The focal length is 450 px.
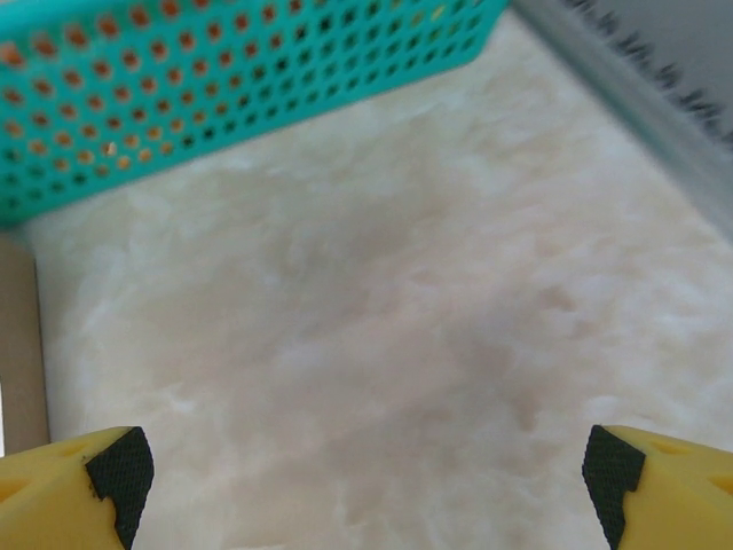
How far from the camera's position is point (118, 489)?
0.275 ft

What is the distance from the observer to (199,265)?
0.206 meters

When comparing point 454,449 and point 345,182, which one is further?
point 345,182

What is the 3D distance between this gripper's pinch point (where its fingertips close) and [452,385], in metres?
0.085

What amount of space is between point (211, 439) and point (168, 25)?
14.9 centimetres

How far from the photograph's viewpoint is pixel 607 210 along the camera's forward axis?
0.200 metres

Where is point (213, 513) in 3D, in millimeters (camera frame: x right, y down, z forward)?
(-54, 83, 159)

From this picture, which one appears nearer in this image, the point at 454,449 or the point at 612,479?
the point at 612,479

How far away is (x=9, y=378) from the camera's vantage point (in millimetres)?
167

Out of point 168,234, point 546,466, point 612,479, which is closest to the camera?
point 612,479

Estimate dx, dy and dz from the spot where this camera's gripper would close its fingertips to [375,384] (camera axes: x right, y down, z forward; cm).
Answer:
(0.3, 0.5, 8.1)

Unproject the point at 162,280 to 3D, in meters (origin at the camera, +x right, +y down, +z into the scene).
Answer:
(-0.093, 0.000, 0.204)

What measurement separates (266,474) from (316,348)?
50 millimetres

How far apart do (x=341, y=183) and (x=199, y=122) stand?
0.071 m

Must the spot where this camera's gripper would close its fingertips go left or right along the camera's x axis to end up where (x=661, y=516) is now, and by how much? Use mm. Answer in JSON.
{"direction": "right", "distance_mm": 47}

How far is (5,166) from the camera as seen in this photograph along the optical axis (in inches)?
7.29

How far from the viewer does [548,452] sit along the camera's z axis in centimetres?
15.8

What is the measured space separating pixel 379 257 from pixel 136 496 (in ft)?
0.436

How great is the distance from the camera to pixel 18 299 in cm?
19.1

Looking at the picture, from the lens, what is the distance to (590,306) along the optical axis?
0.181 metres

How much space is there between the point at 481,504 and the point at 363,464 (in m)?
0.043

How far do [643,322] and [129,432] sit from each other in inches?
7.06

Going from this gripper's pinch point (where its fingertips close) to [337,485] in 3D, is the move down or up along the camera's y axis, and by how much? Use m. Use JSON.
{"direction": "down", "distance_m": 0.038}

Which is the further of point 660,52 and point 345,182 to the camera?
point 660,52

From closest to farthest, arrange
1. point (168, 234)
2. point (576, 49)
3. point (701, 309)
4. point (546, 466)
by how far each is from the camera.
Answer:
1. point (546, 466)
2. point (701, 309)
3. point (168, 234)
4. point (576, 49)

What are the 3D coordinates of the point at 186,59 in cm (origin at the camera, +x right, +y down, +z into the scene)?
(-6.9, -8.4, 17.0)

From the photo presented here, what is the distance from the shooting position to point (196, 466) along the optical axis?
166 millimetres
